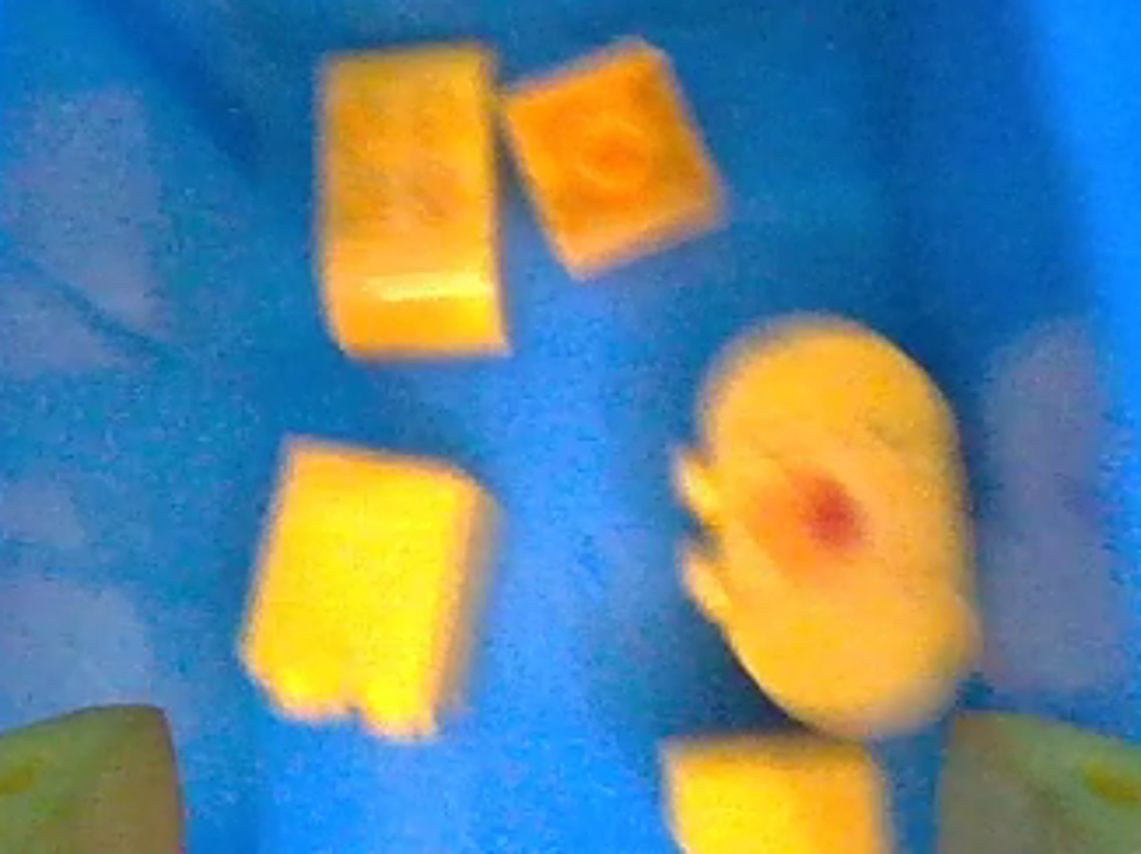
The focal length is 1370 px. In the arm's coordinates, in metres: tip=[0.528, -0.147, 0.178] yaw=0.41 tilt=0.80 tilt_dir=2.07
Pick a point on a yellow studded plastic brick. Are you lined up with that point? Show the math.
Yellow studded plastic brick: pixel (782, 820)
Where the gripper would land if it went straight down: (637, 762)
Gap right in the image ~ 0.024 m
Gap up in the image ~ -0.008 m
Image right, in the arm's axes = (cos(yaw), sin(yaw)) = (cos(0.41), sin(0.41)) = (0.917, 0.399)
Image up, in the arm's axes = (-sin(yaw), cos(yaw)) = (-0.399, 0.917)
Move = gap right * image right + gap up * image up = 0.024 * (0.917, 0.399) + (-0.008) * (-0.399, 0.917) = (0.025, 0.002) m
New position = tip + move = (0.528, -0.147) + (0.025, 0.002) = (0.553, -0.145) m
Distance to move = sqrt(0.025**2 + 0.002**2) = 0.025 m
Lined up (within 0.02 m)? 0.025 >= 0.02, so no
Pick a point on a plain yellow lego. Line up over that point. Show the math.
Plain yellow lego: pixel (376, 540)
Where the gripper would land if it went straight down: (637, 762)
Gap right in the image ~ -0.041 m
Gap up in the image ~ 0.035 m
Image right, in the arm's axes = (cos(yaw), sin(yaw)) = (cos(0.41), sin(0.41)) = (0.917, 0.399)
Image up, in the arm's axes = (-sin(yaw), cos(yaw)) = (-0.399, 0.917)
Move = gap right * image right + gap up * image up = -0.041 * (0.917, 0.399) + 0.035 * (-0.399, 0.917) = (-0.052, 0.016) m
New position = tip + move = (0.528, -0.147) + (-0.052, 0.016) = (0.476, -0.131) m
Distance to move = sqrt((-0.052)**2 + 0.016**2) = 0.054 m
Lined up before the move (within 0.02 m)? 0.054 >= 0.02, so no
